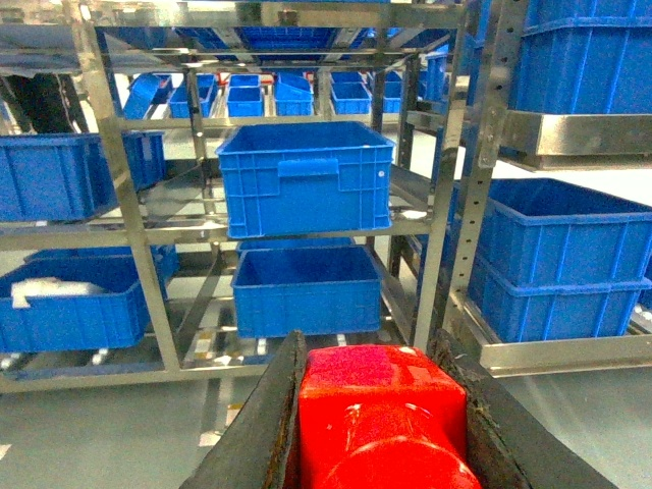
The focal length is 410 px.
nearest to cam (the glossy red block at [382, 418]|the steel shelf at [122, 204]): The glossy red block.
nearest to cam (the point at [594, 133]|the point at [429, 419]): The point at [429, 419].
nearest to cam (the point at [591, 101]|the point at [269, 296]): The point at [591, 101].
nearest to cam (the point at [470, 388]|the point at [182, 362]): The point at [470, 388].
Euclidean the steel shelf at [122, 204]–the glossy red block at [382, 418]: 0.876 meters.
